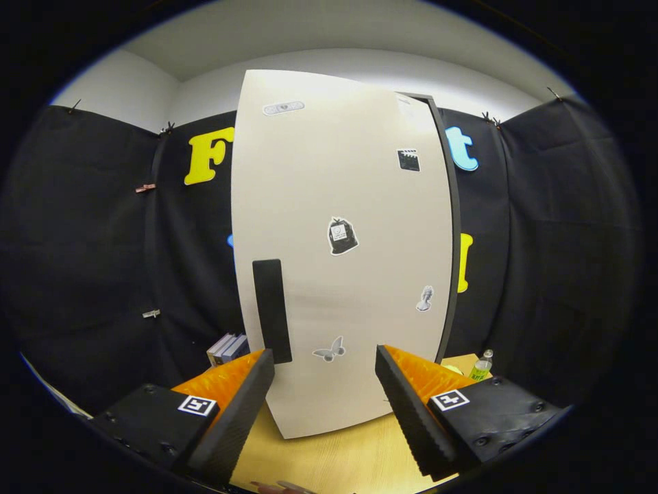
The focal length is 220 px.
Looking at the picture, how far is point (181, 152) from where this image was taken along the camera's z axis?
780 millimetres

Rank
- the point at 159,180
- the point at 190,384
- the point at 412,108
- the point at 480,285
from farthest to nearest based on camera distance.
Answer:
the point at 480,285 → the point at 159,180 → the point at 412,108 → the point at 190,384

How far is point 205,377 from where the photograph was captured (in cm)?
9.2

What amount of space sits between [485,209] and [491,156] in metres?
0.339

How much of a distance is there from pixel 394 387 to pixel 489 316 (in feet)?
3.860

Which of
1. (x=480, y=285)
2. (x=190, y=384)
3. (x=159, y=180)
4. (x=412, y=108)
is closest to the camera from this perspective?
(x=190, y=384)

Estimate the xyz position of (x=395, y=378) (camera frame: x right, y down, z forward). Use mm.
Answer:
(38, 83, 101)

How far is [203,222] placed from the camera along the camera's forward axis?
2.686 ft

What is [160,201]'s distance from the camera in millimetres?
776

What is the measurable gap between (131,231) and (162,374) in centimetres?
79.7

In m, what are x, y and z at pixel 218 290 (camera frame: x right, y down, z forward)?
(-0.463, 0.206, 0.844)

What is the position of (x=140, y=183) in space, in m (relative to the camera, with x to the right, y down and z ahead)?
(-0.843, -0.344, 0.709)

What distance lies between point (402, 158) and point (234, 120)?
83.1cm

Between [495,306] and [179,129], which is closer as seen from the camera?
[179,129]

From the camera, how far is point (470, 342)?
0.917 metres

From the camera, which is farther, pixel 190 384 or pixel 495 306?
pixel 495 306

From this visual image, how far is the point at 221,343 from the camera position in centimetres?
55.8

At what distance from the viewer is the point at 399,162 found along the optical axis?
12.87 inches

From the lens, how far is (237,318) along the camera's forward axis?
85.2 cm

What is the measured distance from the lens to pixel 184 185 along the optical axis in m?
0.799

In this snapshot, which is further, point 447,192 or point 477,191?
point 477,191

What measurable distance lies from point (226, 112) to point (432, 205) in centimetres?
97.6

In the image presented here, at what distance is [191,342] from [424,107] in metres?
1.300
